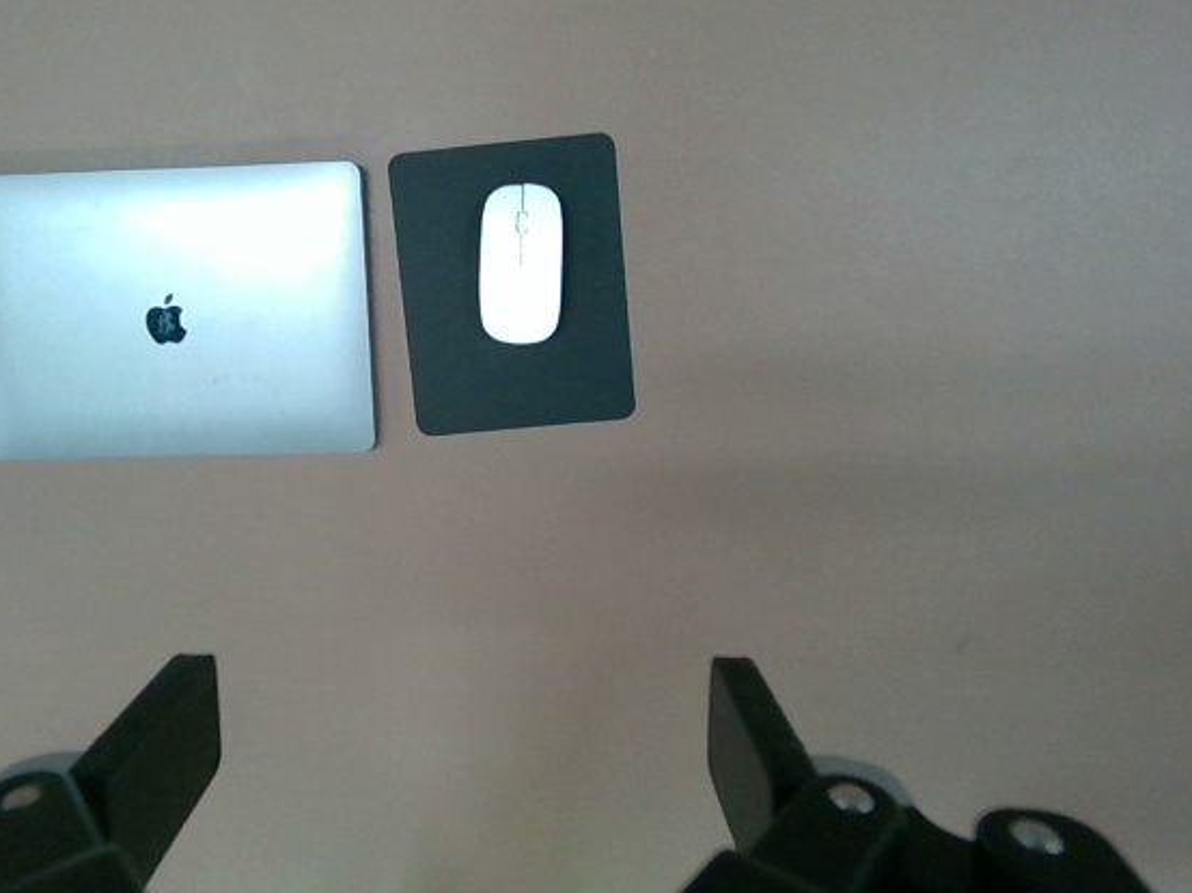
Q: Could a parallel gripper set to 0.99 in close around the white mouse?
A: no
Q: How far does the white mouse lie from the point of view of this shot? A rough figure will do.
A: about 23 in
Q: Determine the length of the white mouse. A rough figure will do.
A: about 4 in
